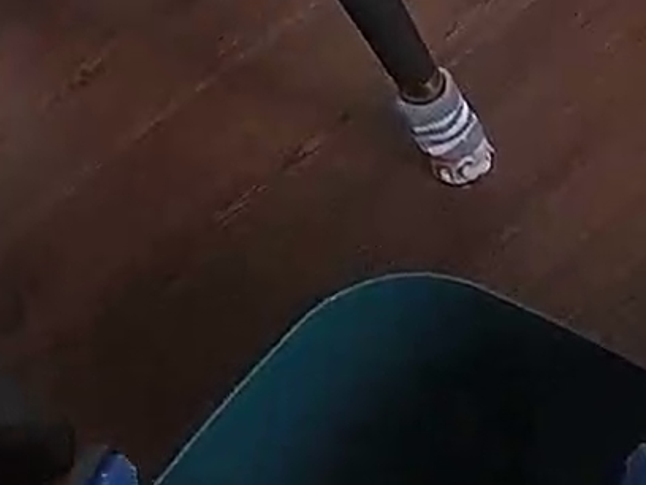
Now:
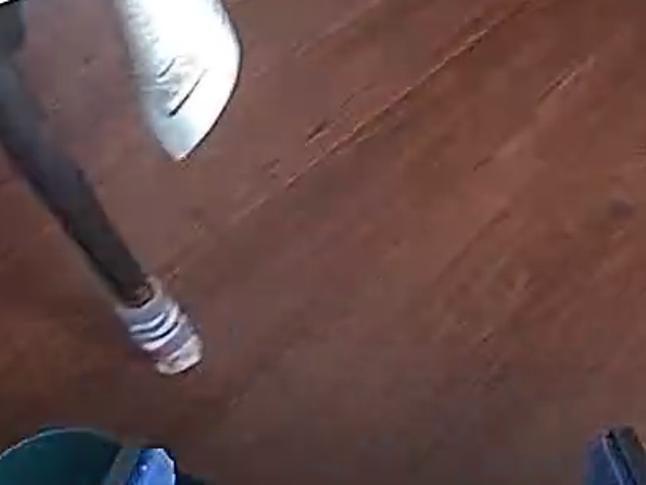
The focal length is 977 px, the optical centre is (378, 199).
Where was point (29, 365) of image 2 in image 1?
[278, 172]
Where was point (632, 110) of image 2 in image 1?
out of view
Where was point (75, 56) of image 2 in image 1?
out of view
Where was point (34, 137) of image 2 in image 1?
out of view
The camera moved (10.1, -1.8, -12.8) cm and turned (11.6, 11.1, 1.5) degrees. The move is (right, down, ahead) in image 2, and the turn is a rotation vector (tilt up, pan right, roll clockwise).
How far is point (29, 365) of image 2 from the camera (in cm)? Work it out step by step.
Same point in image 1: (278, 172)
Lens distortion: too large to triangulate
Depth ≈ 86.1 cm
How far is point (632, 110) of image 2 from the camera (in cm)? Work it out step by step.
Same point in image 1: out of view, so can't triangulate
Depth ≈ 104.6 cm
